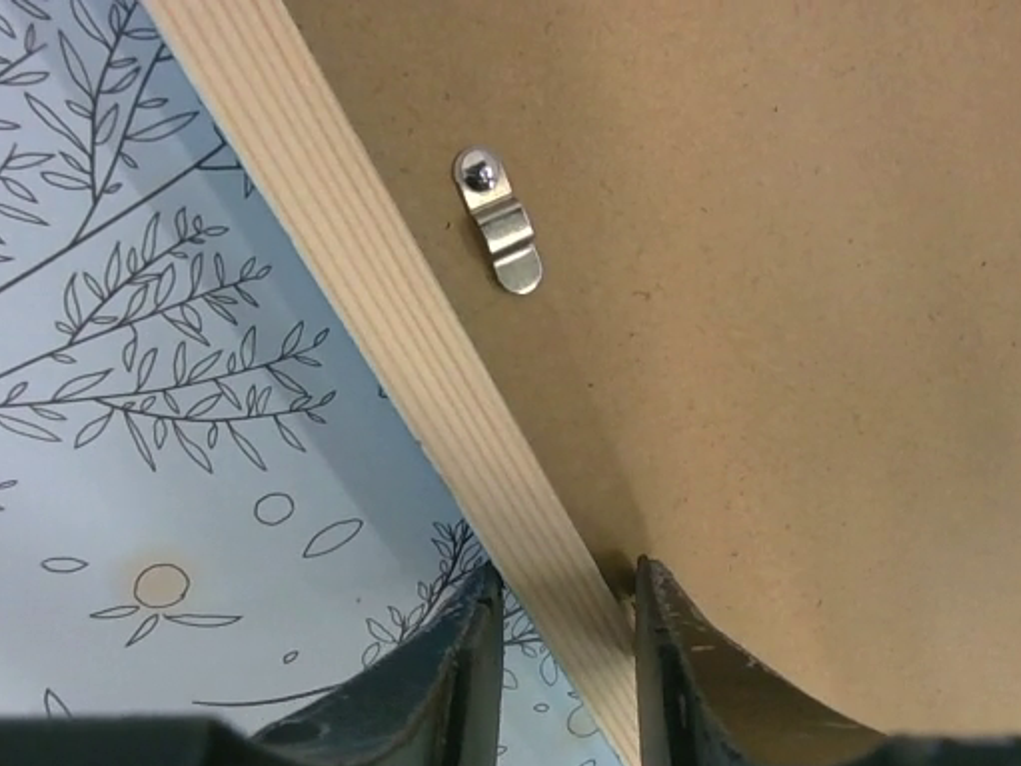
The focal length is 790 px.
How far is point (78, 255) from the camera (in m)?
0.11
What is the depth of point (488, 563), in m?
0.14
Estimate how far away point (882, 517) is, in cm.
17.3
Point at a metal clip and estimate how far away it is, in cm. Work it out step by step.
Pixel: (480, 179)
Endpoints: (469, 148), (530, 289)
Apparent size = sqrt((530 - 469)^2 + (289 - 148)^2) = 154 px
True size: about 2.4 cm
Distance = focal length * true size / apparent size = 790 * 2.4 / 154 = 12.3 cm
